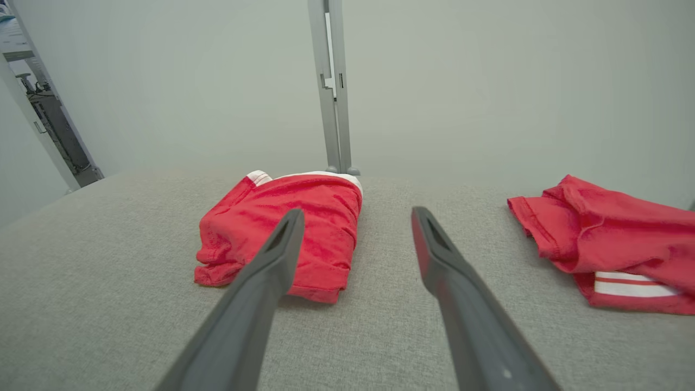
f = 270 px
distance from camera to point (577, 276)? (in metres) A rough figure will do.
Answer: About 0.24 m
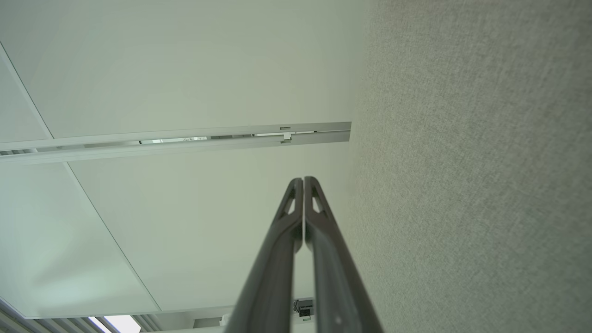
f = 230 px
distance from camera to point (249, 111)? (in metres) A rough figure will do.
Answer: About 0.74 m
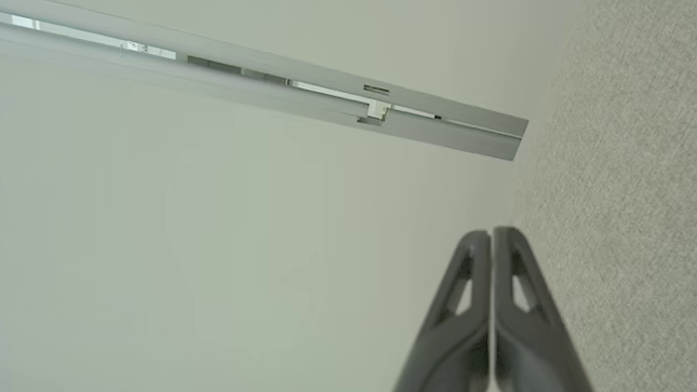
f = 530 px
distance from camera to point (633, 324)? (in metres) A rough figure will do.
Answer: About 0.21 m
